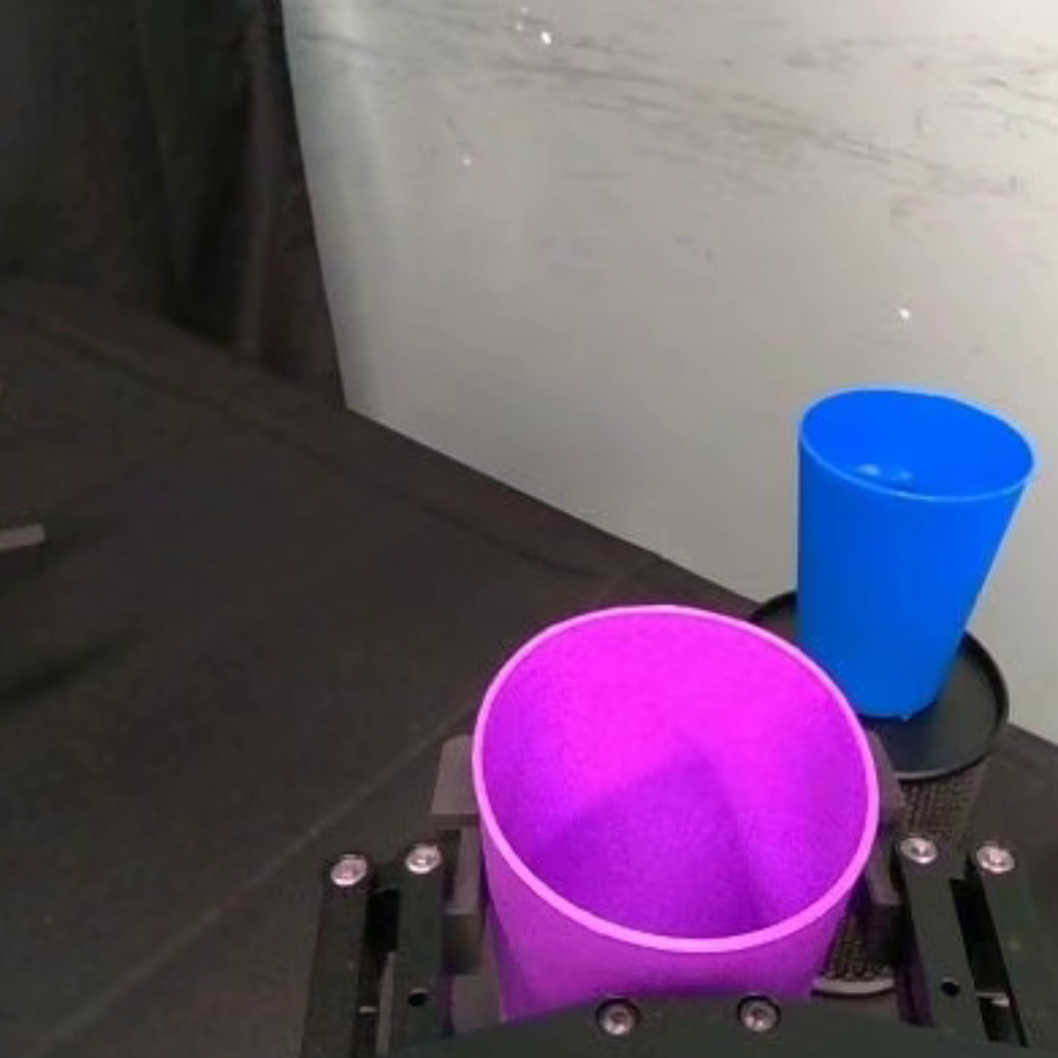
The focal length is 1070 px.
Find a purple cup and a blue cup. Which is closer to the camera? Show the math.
Purple cup: pixel (674, 774), depth: about 16.9 cm
Blue cup: pixel (926, 473), depth: about 32.3 cm
Depths: 16.9 < 32.3
Answer: purple cup
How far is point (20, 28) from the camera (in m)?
0.76
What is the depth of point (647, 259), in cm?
84.6
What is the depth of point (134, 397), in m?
0.66
